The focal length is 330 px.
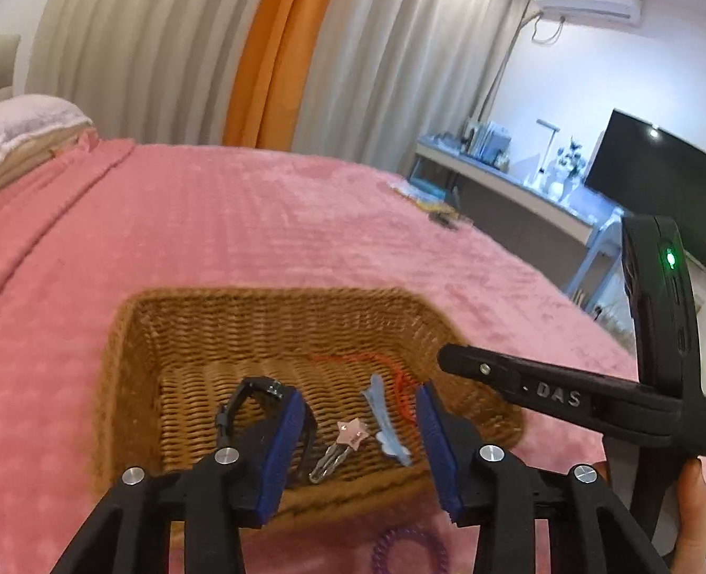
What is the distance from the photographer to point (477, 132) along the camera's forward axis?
2.020 metres

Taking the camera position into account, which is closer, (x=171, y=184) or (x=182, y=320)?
(x=182, y=320)

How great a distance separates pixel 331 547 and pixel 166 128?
76.46 inches

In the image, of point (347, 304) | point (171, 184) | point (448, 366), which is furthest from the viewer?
point (171, 184)

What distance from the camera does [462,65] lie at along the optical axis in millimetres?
1850

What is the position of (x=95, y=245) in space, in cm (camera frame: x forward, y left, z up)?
(35.5, 37.0, 6.8)

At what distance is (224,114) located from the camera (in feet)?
5.018

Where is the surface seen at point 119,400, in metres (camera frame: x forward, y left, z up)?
(0.143, 0.135, -0.062)

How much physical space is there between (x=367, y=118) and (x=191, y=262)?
6.173 ft

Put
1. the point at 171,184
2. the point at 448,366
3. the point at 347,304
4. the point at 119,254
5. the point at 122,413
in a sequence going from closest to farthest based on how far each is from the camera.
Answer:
the point at 122,413
the point at 448,366
the point at 347,304
the point at 119,254
the point at 171,184

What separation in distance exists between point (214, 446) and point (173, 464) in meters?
0.033

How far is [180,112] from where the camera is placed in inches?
55.68

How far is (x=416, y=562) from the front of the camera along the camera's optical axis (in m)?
0.150

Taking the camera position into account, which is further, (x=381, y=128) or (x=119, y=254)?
(x=381, y=128)

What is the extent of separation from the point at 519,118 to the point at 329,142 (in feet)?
4.421

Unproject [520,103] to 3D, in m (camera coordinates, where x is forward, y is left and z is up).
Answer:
(1.838, -1.178, 1.352)

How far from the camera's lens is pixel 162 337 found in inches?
8.99

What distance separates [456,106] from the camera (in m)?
2.030

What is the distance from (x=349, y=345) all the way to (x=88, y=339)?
0.849 ft

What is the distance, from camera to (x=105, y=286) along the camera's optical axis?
294 mm

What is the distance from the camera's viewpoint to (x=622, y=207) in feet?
4.074

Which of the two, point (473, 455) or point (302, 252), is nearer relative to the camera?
point (473, 455)

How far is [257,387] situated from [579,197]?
2.027 m
